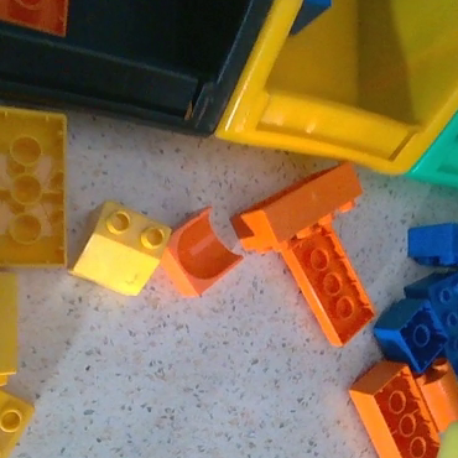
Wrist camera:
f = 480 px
[request] With y measured downward from the top of the image, whose center has the lower y number, the long yellow brick near (26,185) or the long orange brick near (327,281)? Return JSON.
[reply] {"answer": "the long yellow brick"}
[request] To get the black bin near (107,76) out of the picture by the shortest sideways route, do I slide it right or left? Return JSON.
[reply] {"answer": "left"}
[request] The long orange brick near (327,281) never gets reached by a sideways scan starting at the image centre if the scan goes which way, left or right? Return JSON.
[reply] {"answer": "left"}
[request] Is 'go right' good advice for getting the gripper to the long orange brick near (327,281), judging by the camera view? Return JSON.
[reply] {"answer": "yes"}
